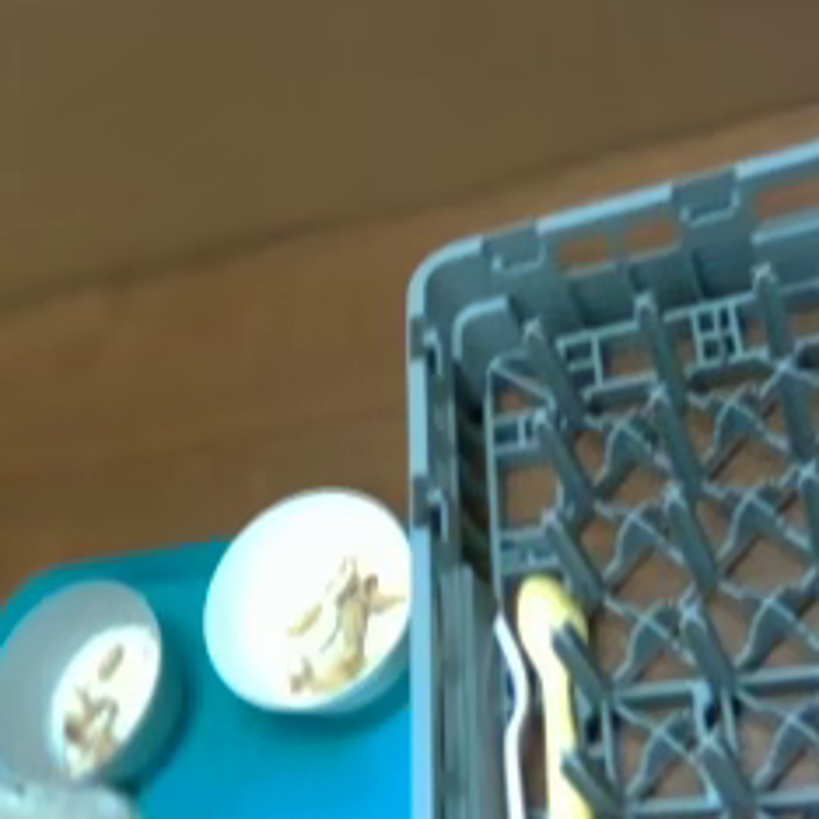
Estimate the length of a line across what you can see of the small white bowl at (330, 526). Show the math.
Physical size ~ 11.6 cm
Opposite edges: (308, 495), (308, 712)
Size in the image = 712 - 495 = 217 px
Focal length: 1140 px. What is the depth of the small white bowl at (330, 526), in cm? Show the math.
Depth = focal length * physical size / size in the image = 1140 * 11.6 / 217 = 60.9 cm
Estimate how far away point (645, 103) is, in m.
0.666
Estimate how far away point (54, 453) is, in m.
0.817
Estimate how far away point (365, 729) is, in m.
0.581
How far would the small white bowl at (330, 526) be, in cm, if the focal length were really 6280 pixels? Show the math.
Depth = focal length * physical size / size in the image = 6280 * 11.6 / 217 = 335.7 cm
